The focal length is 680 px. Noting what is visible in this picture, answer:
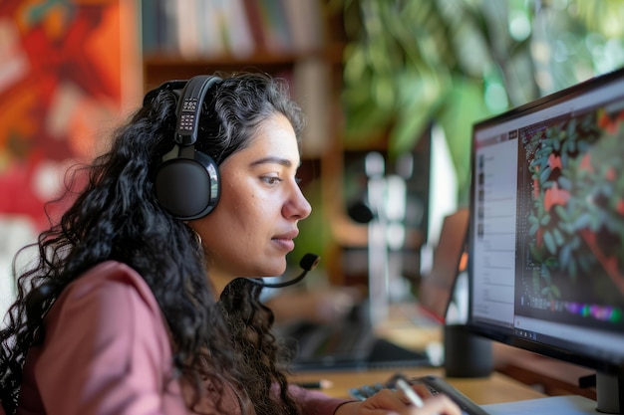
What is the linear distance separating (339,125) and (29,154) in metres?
1.15

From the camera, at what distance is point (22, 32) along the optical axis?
2.50 meters

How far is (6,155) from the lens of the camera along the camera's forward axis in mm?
2471

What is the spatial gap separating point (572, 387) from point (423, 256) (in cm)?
67

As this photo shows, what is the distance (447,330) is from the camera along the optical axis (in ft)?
4.13

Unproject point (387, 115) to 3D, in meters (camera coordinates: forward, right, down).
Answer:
(2.46, 0.27, -0.33)

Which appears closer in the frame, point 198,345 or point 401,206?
point 198,345

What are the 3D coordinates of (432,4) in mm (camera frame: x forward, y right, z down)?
(2193, 390, -660)

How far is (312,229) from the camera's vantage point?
2541mm

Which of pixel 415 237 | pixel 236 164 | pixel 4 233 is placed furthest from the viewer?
pixel 4 233

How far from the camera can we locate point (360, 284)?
277 centimetres

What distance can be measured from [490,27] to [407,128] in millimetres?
468

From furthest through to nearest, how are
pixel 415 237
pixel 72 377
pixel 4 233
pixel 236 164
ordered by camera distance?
pixel 4 233
pixel 415 237
pixel 236 164
pixel 72 377

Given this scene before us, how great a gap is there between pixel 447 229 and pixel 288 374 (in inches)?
17.7

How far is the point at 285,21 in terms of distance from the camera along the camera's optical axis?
256cm

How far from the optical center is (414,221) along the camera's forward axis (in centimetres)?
207

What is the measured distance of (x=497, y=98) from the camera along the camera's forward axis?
90.4 inches

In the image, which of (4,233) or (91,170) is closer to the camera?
(91,170)

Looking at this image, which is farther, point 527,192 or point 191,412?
point 527,192

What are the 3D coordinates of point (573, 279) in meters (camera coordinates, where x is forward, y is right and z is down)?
(0.80, 0.31, 0.08)

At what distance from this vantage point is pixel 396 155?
8.32 ft

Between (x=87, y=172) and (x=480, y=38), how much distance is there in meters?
1.58

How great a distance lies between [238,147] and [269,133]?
5 centimetres
